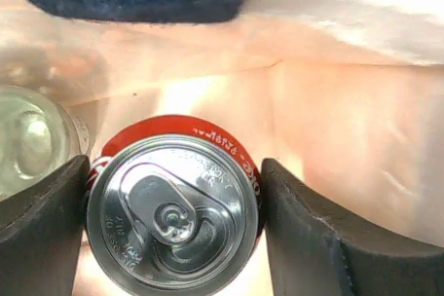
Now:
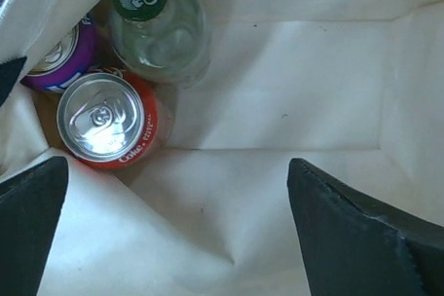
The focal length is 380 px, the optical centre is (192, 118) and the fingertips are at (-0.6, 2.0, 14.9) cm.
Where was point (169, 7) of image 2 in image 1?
out of view
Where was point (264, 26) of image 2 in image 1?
[145, 93]
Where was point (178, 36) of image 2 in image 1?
[27, 146]
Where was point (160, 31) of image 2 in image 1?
out of view
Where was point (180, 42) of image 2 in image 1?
[33, 148]
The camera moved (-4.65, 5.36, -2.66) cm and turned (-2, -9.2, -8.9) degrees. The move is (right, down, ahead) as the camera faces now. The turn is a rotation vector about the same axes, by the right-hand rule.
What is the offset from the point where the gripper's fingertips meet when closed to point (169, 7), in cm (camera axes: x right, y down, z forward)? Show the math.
In image 1: out of view, so can't triangulate
Depth by eye ≈ 19.3 cm
Right of the camera = (x - centre x) * depth / focal length = (169 - 192) * 19.3 / 380 = -1.2 cm
Down from the camera = (y - centre y) * depth / focal length = (7 - 118) * 19.3 / 380 = -5.6 cm
From the fingertips = (right, down, depth) - fingertips = (-1.2, -5.6, 19.3) - (-0.6, 2.0, 14.9) = (-0.6, -7.6, 4.4) cm
Between the fingers? no
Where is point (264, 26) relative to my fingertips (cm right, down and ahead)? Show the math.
In image 1: (145, 93)
Lens distortion: small
Corrected for the turn = (145, 93) rotated by (2, 9.2, 8.9) degrees = (211, 78)
Parallax in x = 211 - 264 = -53 px
Pixels from centre = 211 - 192 = 19 px
Depth = (focal length * move right - pixels from centre * move ahead) / parallax = (380 * (-4.65) - 19 * (-2.66)) / (-53) = (-1767 - (-50.54)) / (-53) = -1716.46 / (-53) = 32.4 cm
Right of the camera = (x - centre x) * depth / focal length = (264 - 192) * 32.4 / 380 = 6.1 cm
Down from the camera = (y - centre y) * depth / focal length = (26 - 118) * 32.4 / 380 = -7.8 cm
From the fingertips = (right, down, depth) - fingertips = (6.1, -7.8, 32.4) - (-0.6, 2.0, 14.9) = (6.7, -9.8, 17.5) cm
Between the fingers? no
